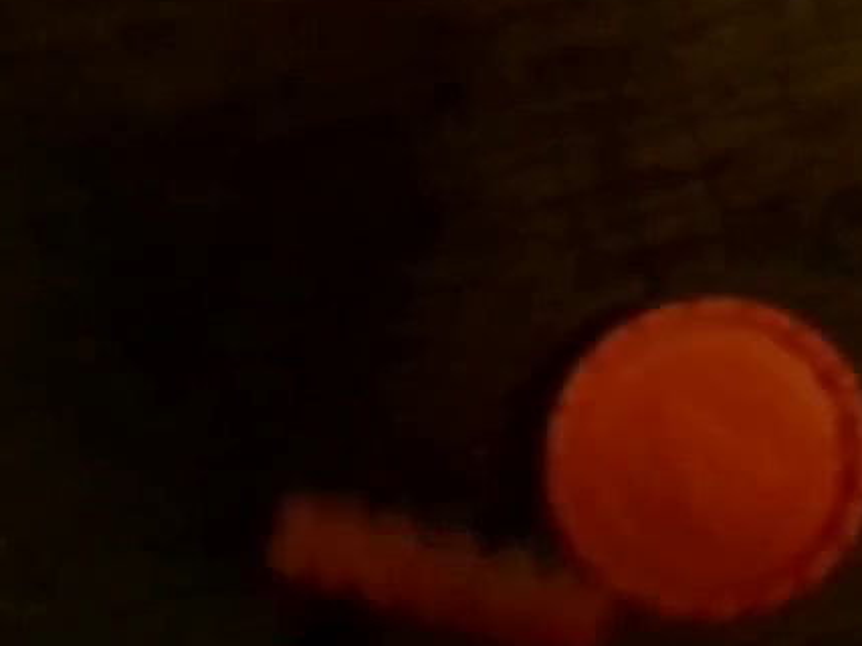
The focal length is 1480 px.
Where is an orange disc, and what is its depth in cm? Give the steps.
Position in the image: (709, 451)
Edges: (712, 297), (712, 618)
Apparent size = 618 - 297 = 321 px
Physical size: about 3.3 cm
Depth = focal length * physical size / apparent size = 1480 * 3.3 / 321 = 15.2 cm
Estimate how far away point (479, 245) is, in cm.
13.6
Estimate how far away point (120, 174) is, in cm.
12.9
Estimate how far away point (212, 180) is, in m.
0.130
